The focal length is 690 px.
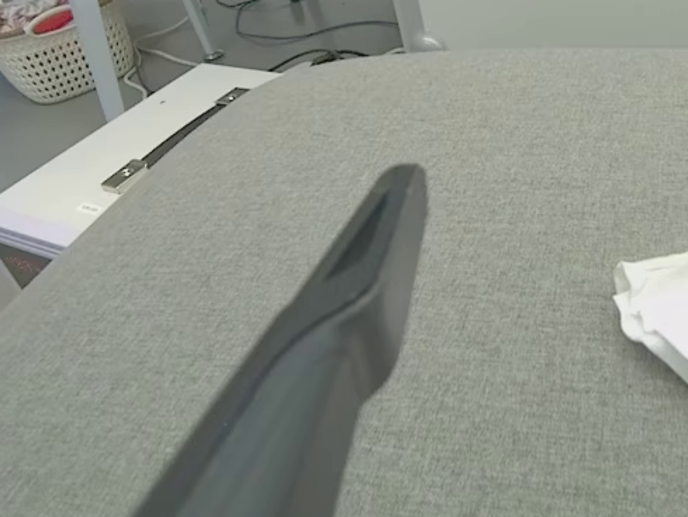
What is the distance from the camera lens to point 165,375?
0.947 feet

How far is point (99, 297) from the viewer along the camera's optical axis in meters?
0.341

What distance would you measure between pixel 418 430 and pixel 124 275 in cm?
17.4

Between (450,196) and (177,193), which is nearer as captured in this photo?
(450,196)

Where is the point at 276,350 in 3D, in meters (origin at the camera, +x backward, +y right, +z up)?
(-0.079, -0.007, -0.009)

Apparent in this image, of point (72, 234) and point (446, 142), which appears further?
point (72, 234)

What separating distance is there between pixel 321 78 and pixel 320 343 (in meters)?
0.399

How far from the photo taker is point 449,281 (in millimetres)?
271

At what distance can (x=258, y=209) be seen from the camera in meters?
0.351

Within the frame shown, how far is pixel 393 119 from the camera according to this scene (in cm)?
37.8

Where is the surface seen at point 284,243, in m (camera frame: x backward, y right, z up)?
(-0.324, -0.025, 0.008)

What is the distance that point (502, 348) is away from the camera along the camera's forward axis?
241mm

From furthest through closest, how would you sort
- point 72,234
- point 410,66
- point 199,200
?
point 72,234 > point 410,66 > point 199,200

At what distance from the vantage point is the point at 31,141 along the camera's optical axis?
134.5cm

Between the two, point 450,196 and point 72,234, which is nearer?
point 450,196

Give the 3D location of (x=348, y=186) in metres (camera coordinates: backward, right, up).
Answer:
(-0.341, 0.002, 0.035)

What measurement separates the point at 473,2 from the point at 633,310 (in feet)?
1.688

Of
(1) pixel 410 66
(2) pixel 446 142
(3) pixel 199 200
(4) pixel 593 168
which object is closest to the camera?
(4) pixel 593 168

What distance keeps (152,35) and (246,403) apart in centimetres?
158.9

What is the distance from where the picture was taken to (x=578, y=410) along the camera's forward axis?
0.703ft

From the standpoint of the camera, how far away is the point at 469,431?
0.733ft

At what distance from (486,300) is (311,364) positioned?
0.620 ft

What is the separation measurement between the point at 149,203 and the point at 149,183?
0.097ft
